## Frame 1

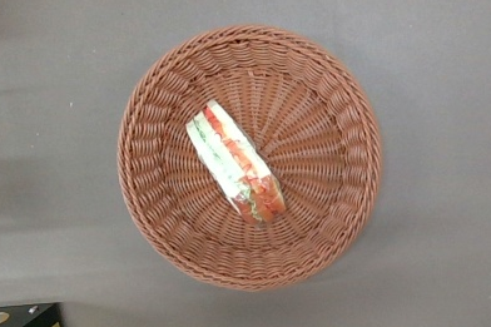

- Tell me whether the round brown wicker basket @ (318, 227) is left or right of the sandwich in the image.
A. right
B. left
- A
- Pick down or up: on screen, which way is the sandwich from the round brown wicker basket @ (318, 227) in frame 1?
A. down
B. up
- B
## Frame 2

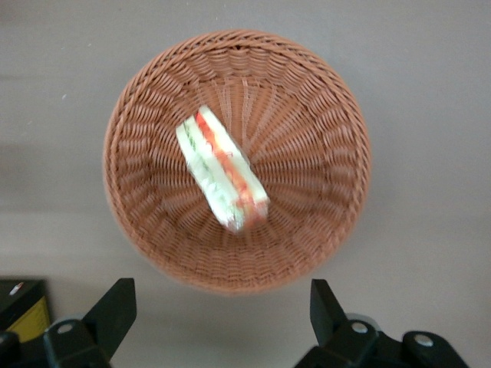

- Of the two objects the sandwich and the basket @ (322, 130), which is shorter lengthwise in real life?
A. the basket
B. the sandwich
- B
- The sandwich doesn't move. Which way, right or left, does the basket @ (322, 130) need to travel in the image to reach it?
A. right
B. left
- B
